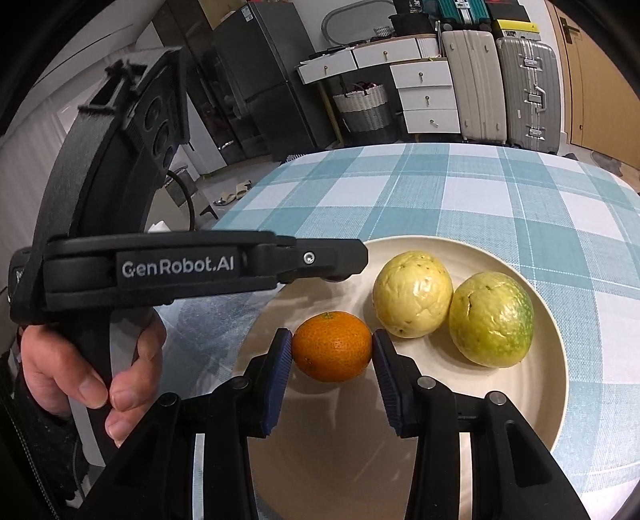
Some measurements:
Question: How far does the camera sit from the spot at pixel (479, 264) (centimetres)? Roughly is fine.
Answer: 17 centimetres

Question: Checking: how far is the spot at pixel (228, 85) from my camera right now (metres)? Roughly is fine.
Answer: 2.03 metres

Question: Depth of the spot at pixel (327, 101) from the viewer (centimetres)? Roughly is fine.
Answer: 187 centimetres

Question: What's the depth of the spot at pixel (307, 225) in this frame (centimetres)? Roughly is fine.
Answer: 32 centimetres

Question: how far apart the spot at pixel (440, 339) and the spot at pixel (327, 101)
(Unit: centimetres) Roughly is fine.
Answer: 240 centimetres

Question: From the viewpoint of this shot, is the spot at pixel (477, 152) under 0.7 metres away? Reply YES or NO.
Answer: YES

